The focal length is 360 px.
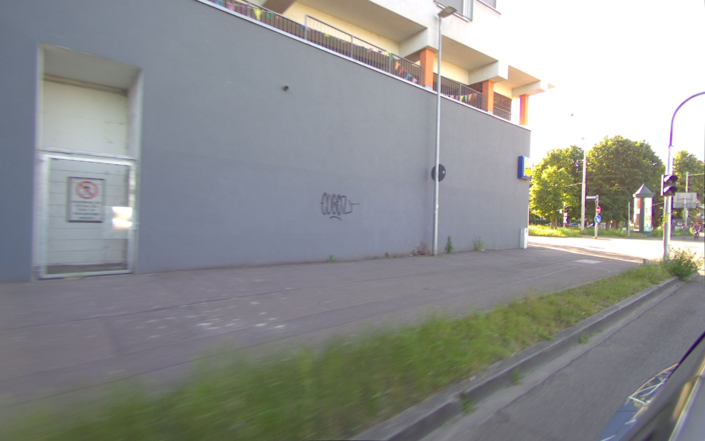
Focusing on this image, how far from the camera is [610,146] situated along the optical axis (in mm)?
48400

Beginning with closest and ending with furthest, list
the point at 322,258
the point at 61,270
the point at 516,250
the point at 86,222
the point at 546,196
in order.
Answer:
the point at 61,270 < the point at 86,222 < the point at 322,258 < the point at 516,250 < the point at 546,196

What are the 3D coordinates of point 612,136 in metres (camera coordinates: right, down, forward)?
(36.23, -10.44, 49.93)

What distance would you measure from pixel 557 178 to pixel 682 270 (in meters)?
40.7

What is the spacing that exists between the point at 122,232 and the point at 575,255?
14710 mm

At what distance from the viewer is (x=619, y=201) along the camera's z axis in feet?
158

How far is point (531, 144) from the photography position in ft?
57.9

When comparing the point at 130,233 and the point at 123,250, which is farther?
the point at 123,250

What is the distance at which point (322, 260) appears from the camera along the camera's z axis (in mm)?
9905

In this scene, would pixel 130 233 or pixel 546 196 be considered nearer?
pixel 130 233

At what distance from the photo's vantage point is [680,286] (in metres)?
8.53

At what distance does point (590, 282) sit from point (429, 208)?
5780mm

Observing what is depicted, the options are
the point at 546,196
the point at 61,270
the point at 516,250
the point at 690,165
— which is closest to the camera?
the point at 61,270

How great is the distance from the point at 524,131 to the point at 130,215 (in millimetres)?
16464

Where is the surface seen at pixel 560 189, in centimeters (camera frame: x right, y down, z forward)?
(2674, -322, 4581)

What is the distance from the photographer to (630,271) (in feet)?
31.2

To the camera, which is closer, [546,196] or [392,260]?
[392,260]

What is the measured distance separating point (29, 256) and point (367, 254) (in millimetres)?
7708

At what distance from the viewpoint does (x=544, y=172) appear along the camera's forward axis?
183ft

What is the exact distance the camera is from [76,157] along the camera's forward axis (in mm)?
6629

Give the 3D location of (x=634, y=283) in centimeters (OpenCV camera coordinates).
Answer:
(642, 144, 817)

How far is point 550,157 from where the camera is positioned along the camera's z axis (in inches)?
2158

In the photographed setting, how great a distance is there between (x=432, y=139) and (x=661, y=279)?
7.36 meters
